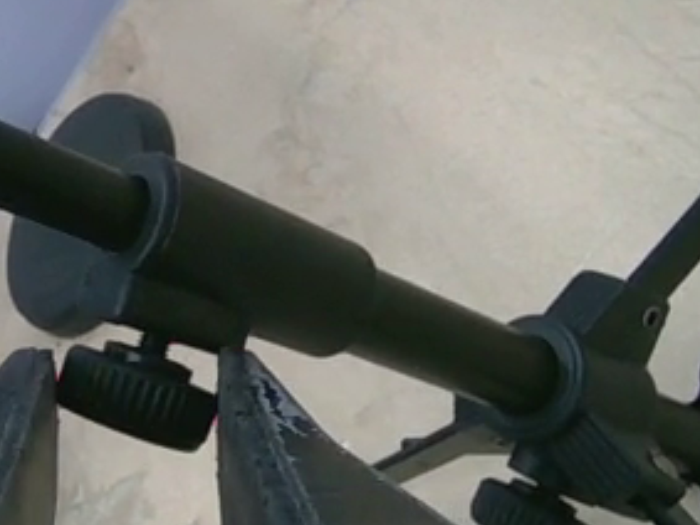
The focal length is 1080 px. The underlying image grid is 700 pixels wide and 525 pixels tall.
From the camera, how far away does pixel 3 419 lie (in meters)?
0.106

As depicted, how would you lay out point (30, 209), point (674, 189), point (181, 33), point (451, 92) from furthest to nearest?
1. point (181, 33)
2. point (451, 92)
3. point (674, 189)
4. point (30, 209)

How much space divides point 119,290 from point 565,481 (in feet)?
0.291

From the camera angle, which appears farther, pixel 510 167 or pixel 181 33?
pixel 181 33

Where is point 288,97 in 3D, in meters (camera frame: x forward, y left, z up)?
(0.393, 0.024, 0.060)

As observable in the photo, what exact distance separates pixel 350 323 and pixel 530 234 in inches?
6.05

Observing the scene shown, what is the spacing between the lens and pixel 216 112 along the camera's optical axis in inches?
16.69

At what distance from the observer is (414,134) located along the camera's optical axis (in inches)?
13.44

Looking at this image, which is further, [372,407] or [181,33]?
[181,33]

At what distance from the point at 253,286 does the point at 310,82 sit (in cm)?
25.6

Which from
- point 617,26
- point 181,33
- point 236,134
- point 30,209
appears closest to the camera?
point 30,209

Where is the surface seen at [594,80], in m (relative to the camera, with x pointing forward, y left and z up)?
(0.299, -0.063, 0.048)

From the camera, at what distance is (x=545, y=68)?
0.313 metres

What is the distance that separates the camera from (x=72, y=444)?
423mm

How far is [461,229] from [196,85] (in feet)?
0.551

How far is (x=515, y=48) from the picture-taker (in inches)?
12.71

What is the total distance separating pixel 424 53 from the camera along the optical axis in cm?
35.0

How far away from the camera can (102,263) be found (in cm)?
13.5

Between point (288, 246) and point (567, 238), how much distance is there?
15.8cm

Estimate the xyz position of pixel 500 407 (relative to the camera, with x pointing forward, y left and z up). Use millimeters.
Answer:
(177, -23, -23)

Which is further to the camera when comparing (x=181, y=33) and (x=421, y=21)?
(x=181, y=33)

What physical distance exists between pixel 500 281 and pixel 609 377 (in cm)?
12.2

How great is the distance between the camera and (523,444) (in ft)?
0.599
